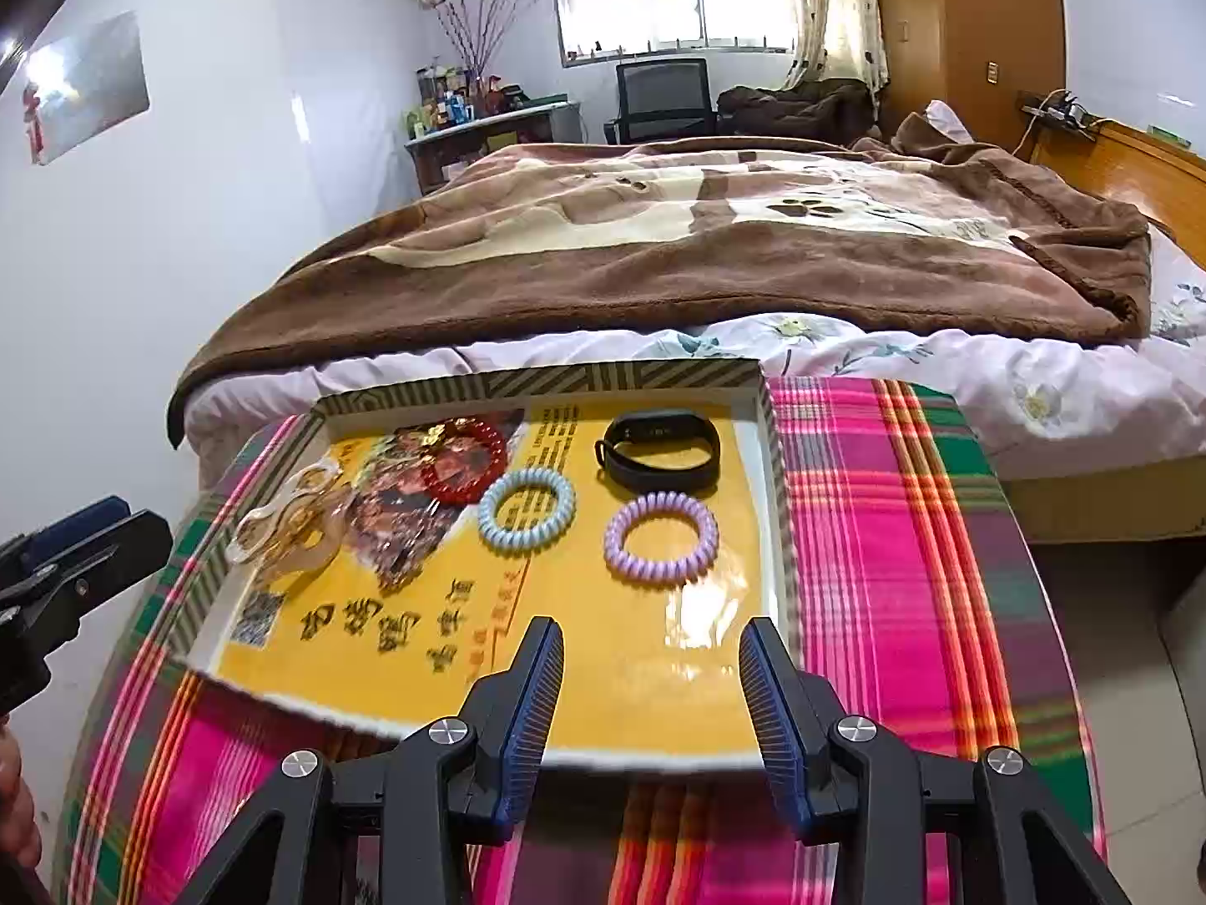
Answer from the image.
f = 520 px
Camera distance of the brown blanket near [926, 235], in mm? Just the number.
673
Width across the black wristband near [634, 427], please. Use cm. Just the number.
6.9
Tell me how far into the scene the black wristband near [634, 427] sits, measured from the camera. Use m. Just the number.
0.286
